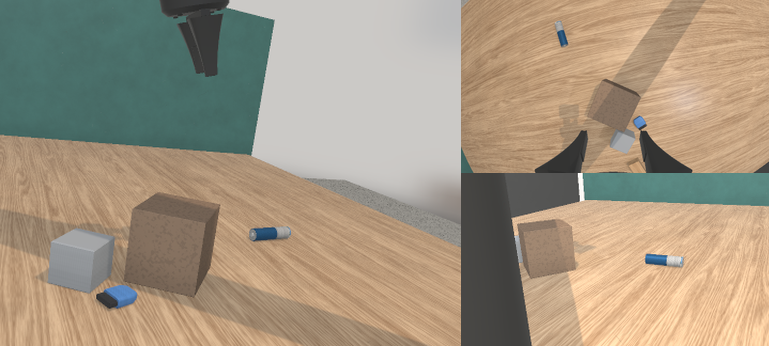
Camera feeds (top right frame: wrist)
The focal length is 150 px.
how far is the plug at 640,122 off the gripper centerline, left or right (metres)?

Approximately 0.064 m right.

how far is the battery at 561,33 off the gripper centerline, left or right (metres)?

Approximately 0.123 m left.

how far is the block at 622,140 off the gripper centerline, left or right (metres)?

Approximately 0.021 m right.

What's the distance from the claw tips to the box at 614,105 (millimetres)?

Estimated at 140 mm.

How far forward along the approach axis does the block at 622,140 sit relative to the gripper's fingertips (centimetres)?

13.6 cm ahead.

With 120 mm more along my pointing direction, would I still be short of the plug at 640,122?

yes

